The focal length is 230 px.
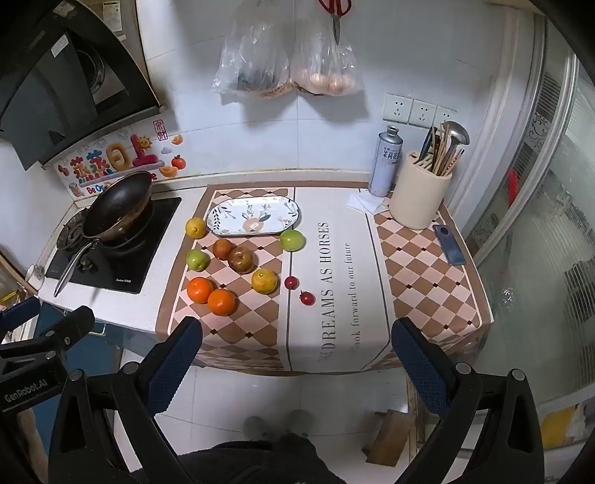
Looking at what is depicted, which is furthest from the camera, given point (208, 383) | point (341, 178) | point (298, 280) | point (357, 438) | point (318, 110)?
point (208, 383)

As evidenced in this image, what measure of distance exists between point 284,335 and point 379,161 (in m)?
0.57

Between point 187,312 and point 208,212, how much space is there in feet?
1.15

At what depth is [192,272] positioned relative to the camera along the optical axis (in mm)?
573

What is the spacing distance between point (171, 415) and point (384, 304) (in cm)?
129.3

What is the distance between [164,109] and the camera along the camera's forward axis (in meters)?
0.50

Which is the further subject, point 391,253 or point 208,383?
point 208,383

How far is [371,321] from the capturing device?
482 millimetres

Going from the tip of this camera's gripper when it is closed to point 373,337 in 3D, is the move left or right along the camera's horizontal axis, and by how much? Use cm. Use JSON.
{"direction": "right", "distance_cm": 16.8}

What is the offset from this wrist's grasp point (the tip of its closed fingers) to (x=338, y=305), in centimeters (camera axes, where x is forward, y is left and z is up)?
(38.1, -9.5, -8.2)

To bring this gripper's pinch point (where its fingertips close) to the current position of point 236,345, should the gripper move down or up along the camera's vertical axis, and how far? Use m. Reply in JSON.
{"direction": "down", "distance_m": 0.169}

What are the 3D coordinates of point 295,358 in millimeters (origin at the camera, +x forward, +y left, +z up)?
(518, 1, -254)

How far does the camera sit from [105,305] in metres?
0.50

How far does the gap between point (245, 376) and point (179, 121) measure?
1212 millimetres

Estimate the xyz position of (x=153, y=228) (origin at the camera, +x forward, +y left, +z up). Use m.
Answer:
(0.678, 0.492, 0.087)

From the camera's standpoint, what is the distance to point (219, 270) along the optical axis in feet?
1.89

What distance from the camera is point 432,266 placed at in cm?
56.5

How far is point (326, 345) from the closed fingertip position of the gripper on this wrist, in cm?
37.1

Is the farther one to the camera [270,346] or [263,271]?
[263,271]

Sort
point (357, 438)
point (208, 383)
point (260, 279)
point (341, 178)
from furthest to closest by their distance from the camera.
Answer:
point (208, 383) → point (357, 438) → point (341, 178) → point (260, 279)

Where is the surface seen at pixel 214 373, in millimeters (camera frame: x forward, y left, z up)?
(1098, 458, -667)

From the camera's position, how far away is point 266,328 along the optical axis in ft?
1.57

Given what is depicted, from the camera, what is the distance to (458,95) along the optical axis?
46.2cm

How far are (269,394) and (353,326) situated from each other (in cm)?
84.0

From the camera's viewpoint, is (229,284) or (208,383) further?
(208,383)

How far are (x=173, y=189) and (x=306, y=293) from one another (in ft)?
2.26

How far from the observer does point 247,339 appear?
1.528 feet
